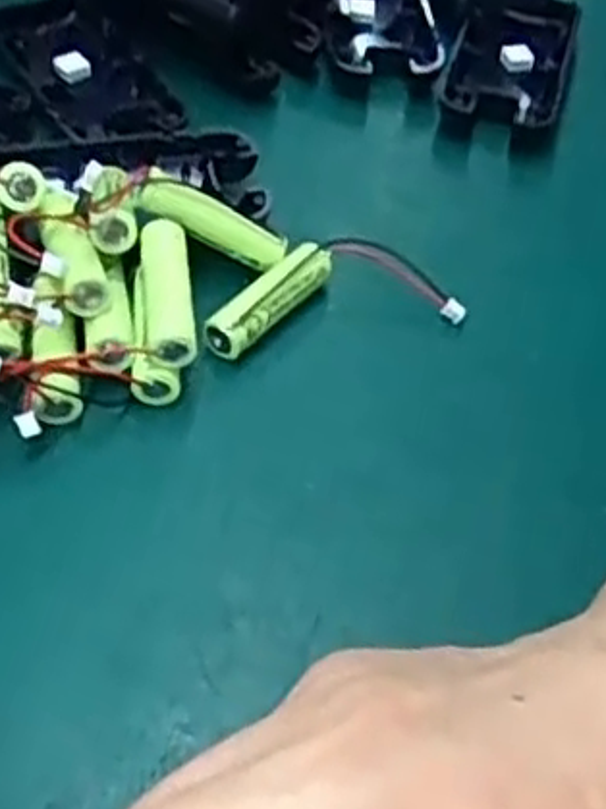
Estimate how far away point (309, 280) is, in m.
0.372
